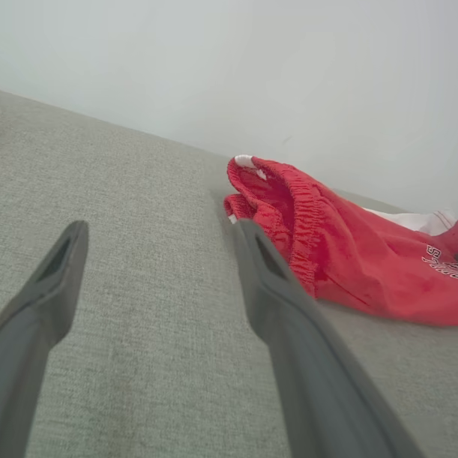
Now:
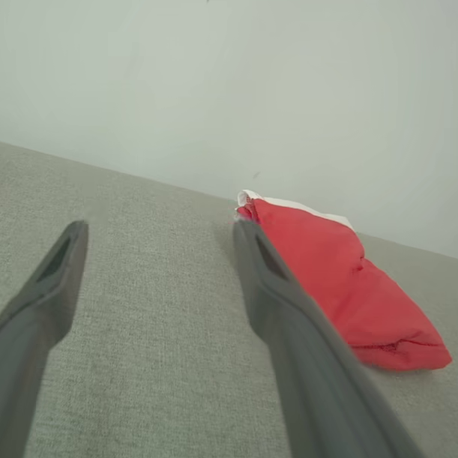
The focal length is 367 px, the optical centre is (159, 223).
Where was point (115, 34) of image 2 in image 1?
out of view
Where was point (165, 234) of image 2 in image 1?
[193, 202]
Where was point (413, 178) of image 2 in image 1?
out of view
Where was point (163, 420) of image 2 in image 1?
[195, 420]
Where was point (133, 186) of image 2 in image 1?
[156, 146]
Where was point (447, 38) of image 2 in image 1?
out of view
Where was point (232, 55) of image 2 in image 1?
[271, 1]
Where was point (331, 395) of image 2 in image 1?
on the gripper
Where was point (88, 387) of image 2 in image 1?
[108, 379]
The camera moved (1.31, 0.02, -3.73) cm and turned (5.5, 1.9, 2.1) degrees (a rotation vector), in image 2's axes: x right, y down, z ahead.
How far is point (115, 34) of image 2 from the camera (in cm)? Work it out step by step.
In image 1: out of view, so can't triangulate
Estimated depth ~ 55.5 cm
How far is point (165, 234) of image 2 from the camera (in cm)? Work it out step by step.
In image 1: (193, 202)
Lens distortion: small
With the camera's turn undone = (193, 202) rotated by (-5.5, -1.9, -2.1) degrees = (181, 236)
Disparity in x = 181 - 165 = 16 px
Pixels from centre = 181 - 159 = 22 px
Depth = (focal length * move right - pixels from centre * move ahead) / disparity = (367 * 1.31 - 22 * (-3.73)) / 16 = (480.77 - (-82.06)) / 16 = 562.83 / 16 = 35.2 cm
